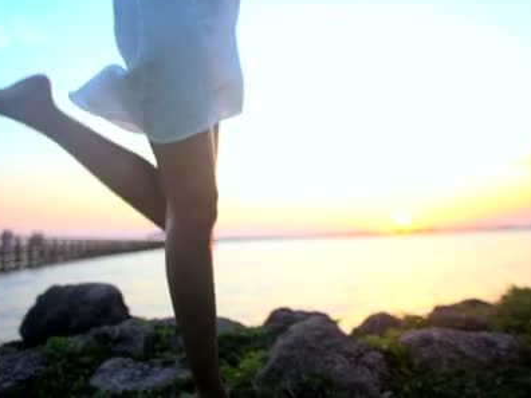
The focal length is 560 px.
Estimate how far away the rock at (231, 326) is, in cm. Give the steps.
Endpoints: (215, 325), (247, 327)
True span ≈ 31.4 cm
Span in the image = √((247 − 215)² + (327 − 325)²) = 32 px
Distance from the camera = focal length × true span ÷ span in the image = 560 × 31.4 ÷ 32 = 549.5 cm
